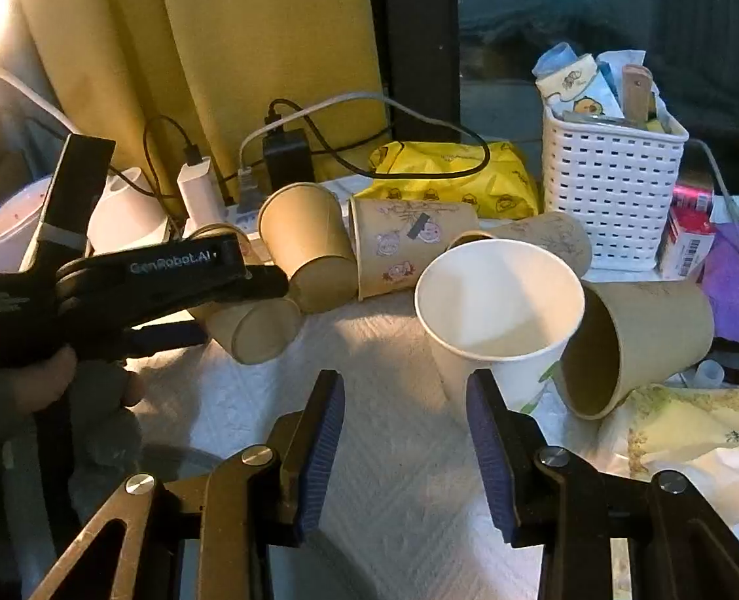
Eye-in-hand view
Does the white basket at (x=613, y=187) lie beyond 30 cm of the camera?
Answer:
No.
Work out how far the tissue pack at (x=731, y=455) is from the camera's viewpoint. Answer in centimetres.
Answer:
Its depth is about 10.0 cm.
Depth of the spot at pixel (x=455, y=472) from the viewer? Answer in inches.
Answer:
Roughly 7.6 in.
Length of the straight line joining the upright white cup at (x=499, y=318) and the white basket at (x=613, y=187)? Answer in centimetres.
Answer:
Roughly 13.5 cm.
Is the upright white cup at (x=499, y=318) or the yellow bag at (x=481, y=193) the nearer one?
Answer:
Should be the upright white cup.
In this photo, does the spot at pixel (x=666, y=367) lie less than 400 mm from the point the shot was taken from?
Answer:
Yes.
